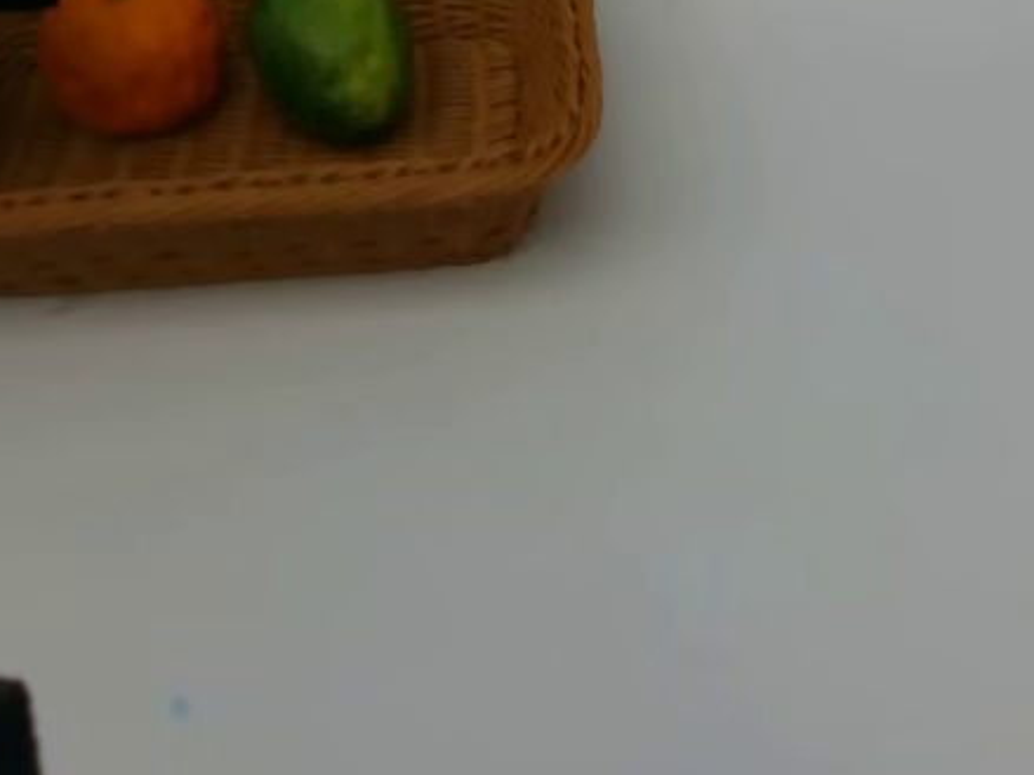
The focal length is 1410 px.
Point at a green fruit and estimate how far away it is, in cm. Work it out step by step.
Location: (330, 41)
Edge pixels: (253, 48), (411, 48)
Apparent size = 411 − 253 = 158 px
Real size ≈ 6.3 cm
Depth = focal length × real size ÷ apparent size = 1410 × 6.3 ÷ 158 = 56.2 cm
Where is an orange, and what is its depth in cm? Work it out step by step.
Location: (133, 45)
Edge pixels: (41, 49), (222, 49)
Apparent size = 222 − 41 = 181 px
Real size ≈ 7.2 cm
Depth = focal length × real size ÷ apparent size = 1410 × 7.2 ÷ 181 = 56.1 cm
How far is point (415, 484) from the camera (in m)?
0.47
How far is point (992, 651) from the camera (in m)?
0.41
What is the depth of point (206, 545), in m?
0.46
